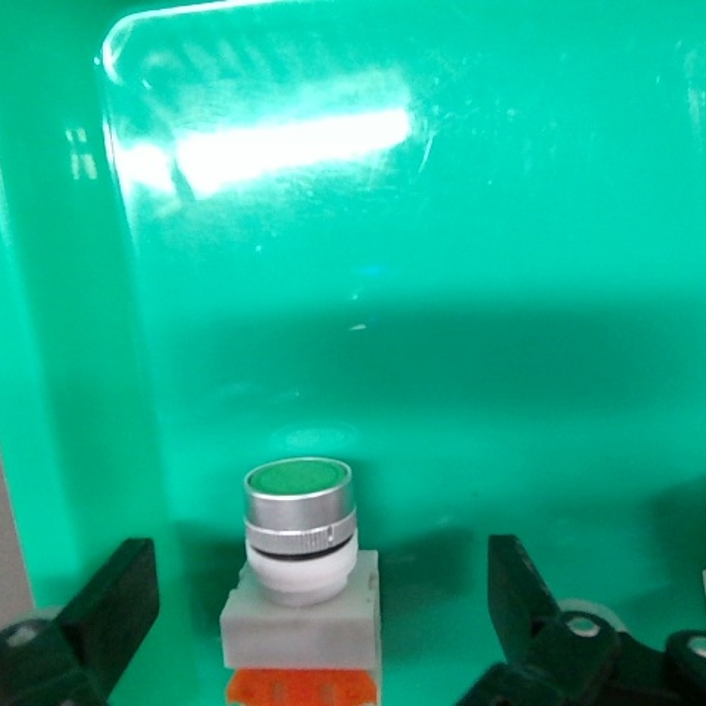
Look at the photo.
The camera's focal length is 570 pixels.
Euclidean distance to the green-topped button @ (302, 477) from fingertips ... 4cm.
